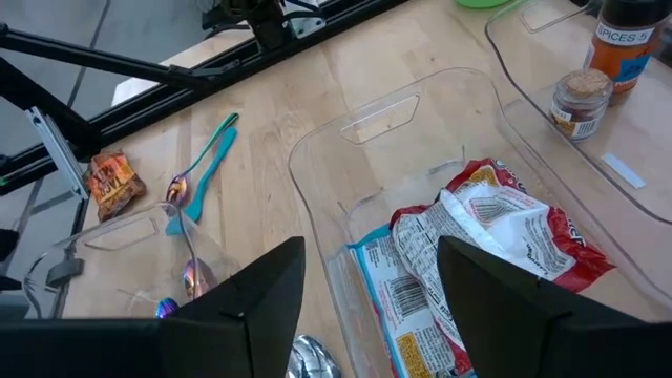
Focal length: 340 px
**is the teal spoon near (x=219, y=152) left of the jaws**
yes

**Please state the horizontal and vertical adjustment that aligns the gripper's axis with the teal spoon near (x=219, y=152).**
The sideways and vertical offset from the gripper's axis to the teal spoon near (x=219, y=152) is 0.174 m to the left and 0.060 m down.

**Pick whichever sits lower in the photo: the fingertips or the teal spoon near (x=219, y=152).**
In the photo, the fingertips appear lower than the teal spoon near (x=219, y=152).

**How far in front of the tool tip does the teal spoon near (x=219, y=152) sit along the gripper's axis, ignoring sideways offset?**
The approach depth from the fingertips to the teal spoon near (x=219, y=152) is about 0.362 m.

